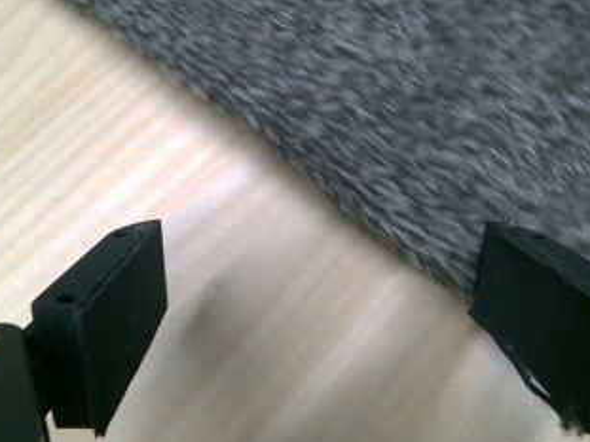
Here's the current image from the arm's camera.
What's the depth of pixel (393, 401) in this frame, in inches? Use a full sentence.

The camera is separated from pixel (393, 401) by 4.1in.

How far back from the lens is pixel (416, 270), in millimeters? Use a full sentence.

Pixel (416, 270) appears at a camera distance of 107mm.

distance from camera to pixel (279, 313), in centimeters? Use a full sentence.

In this image, the depth of pixel (279, 313) is roughly 11.3cm.

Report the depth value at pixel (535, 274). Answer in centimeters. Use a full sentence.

Along the camera's viewing axis, pixel (535, 274) is 7.7cm out.

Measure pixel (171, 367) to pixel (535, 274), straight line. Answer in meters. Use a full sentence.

The vector from pixel (171, 367) to pixel (535, 274) has a length of 0.089m.

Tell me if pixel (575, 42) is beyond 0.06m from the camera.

yes

